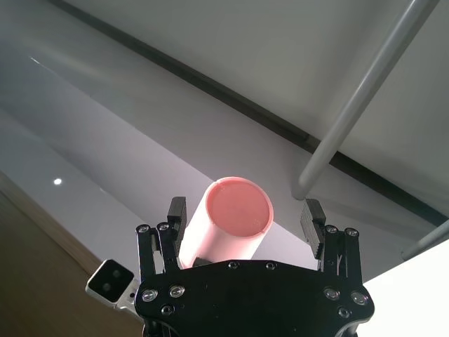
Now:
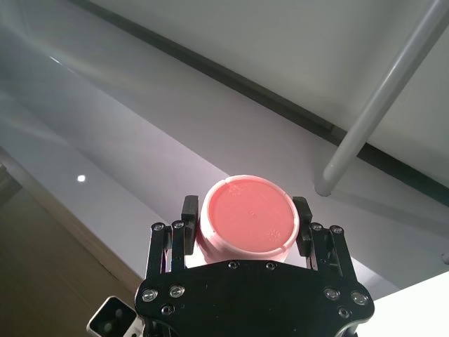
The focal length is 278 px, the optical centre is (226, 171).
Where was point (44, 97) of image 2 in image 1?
[23, 99]
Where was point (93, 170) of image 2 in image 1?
[74, 174]
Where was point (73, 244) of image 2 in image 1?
[52, 248]
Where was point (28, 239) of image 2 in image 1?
[3, 243]
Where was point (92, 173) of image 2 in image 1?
[72, 176]
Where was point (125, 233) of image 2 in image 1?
[107, 236]
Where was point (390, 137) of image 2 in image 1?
[358, 146]
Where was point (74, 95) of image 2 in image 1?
[58, 98]
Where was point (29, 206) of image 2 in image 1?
[5, 210]
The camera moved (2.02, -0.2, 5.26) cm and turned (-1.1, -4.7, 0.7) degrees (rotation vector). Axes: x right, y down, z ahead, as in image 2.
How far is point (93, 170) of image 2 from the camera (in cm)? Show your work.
Same point in image 1: (74, 174)
Lens distortion: small
With the camera's turn undone = (74, 174) rotated by (1.1, 4.7, -0.7) degrees = (102, 170)
Shift in x = 102 − 93 = 9 px, too small to triangulate
Estimated depth ≈ 140.2 cm
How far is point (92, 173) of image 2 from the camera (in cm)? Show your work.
Same point in image 1: (72, 176)
Lens distortion: small
With the camera's turn undone = (72, 176) rotated by (1.1, 4.7, -0.7) degrees = (101, 172)
Shift in x = 101 − 92 = 9 px, too small to triangulate
Estimated depth ≈ 139.5 cm
